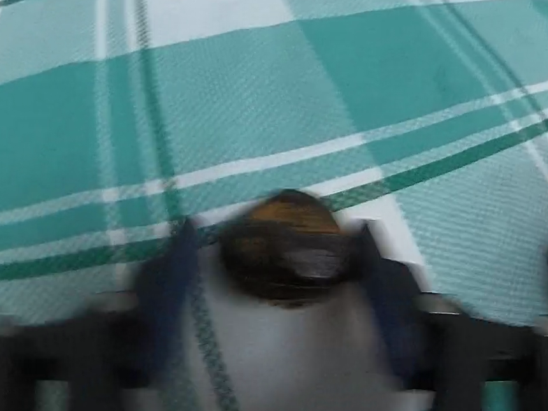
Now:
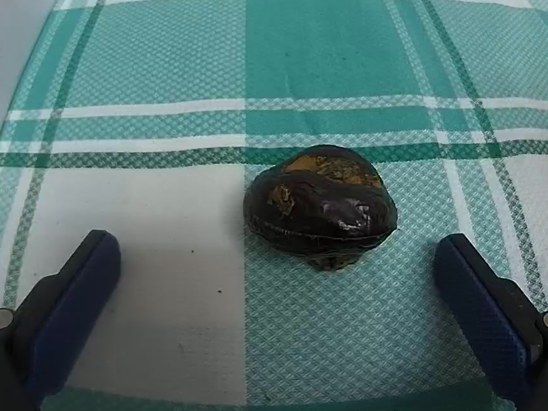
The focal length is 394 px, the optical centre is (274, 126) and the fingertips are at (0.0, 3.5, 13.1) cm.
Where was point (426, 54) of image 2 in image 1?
[123, 129]
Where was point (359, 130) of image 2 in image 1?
[38, 241]
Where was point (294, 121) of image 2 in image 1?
out of view
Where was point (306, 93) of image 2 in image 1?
[1, 206]
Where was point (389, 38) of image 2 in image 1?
[86, 119]
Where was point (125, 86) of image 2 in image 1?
out of view
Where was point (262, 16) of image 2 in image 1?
out of view
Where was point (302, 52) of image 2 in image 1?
[7, 155]
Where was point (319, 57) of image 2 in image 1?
[20, 158]
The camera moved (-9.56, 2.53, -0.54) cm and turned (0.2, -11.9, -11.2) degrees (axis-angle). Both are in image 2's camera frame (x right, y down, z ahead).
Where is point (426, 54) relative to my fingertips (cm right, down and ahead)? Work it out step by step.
Same point in image 1: (123, 129)
Lens distortion: too large to triangulate
Depth by eye ≈ 16.4 cm
Right of the camera ≈ 6.8 cm
Down from the camera ≈ -3.2 cm
Offset = (right, down, depth) − fingertips = (6.8, -3.2, 16.4) − (0.0, 3.5, 13.1) = (6.8, -6.7, 3.3) cm
Between the fingers? no
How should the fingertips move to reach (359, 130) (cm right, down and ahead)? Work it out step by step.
Same point in image 1: (38, 241)
Lens distortion: too large to triangulate
Depth by eye ≈ 13.9 cm
Right of the camera = (x − centre x) × depth / focal length = (359 − 274) × 13.9 / 394 = 3.0 cm
Down from the camera = (y − centre y) × depth / focal length = (130 − 126) × 13.9 / 394 = 0.1 cm
Offset = (right, down, depth) − fingertips = (3.0, 0.1, 13.9) − (0.0, 3.5, 13.1) = (3.0, -3.4, 0.8) cm
Between the fingers? no
